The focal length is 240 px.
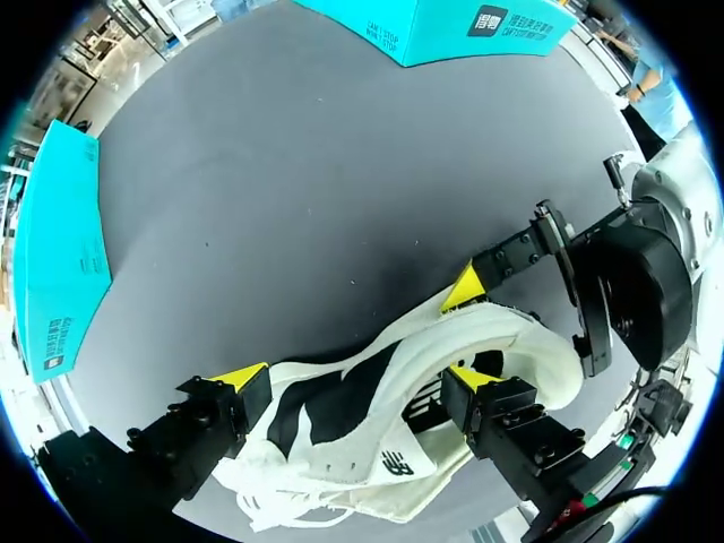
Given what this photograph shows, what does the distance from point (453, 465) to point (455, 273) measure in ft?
0.47

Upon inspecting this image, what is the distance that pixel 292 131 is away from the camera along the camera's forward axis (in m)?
0.18

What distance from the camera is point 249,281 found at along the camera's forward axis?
0.18 meters

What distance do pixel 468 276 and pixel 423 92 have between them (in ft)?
0.61

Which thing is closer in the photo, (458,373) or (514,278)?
(458,373)

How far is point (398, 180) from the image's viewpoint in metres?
0.18

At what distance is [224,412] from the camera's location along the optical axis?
0.06 m

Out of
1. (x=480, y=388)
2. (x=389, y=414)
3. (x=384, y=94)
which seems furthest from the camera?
(x=384, y=94)

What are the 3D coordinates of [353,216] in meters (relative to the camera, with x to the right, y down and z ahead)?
(-0.004, -0.046, 0.179)

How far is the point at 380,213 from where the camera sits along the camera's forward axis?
17.9cm

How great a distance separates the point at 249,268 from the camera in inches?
7.02

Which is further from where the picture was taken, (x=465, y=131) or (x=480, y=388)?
(x=465, y=131)

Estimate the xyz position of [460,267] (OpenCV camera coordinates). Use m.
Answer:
(0.083, -0.008, 0.182)

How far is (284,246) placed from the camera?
0.585 ft

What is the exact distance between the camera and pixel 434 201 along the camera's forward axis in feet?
0.59

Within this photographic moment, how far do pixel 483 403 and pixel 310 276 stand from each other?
14.6 centimetres

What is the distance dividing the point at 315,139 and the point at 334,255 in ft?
0.33

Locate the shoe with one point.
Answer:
[384,453]
